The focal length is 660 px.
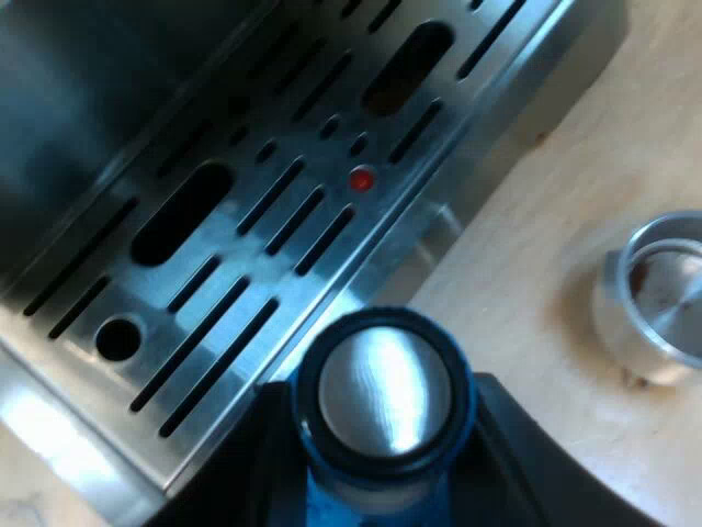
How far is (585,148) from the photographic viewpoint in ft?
1.073

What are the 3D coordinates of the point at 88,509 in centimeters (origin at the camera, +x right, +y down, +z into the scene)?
(-12.0, 10.2, 29.7)

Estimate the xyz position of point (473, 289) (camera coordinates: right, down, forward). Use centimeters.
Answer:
(5.3, 0.4, 30.9)

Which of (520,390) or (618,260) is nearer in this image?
(618,260)

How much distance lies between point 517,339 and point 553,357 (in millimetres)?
17

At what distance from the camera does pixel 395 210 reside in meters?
0.267

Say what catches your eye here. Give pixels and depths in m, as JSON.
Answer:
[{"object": "metal holder", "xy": [658, 291], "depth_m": 0.250}, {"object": "blue tamper", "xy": [384, 390], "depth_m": 0.088}]

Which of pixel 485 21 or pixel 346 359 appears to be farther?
pixel 485 21

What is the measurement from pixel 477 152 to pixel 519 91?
33mm

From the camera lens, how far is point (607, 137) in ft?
1.076

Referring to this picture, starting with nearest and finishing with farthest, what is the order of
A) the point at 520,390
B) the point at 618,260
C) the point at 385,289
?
the point at 618,260, the point at 385,289, the point at 520,390

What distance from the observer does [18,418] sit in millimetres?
259

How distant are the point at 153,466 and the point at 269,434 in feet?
0.543

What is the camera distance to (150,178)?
0.287 metres

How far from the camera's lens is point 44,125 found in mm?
251

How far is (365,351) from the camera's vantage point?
9.0 centimetres

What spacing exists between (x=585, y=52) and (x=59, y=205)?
23.7 centimetres

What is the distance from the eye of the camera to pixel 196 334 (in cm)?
25.9
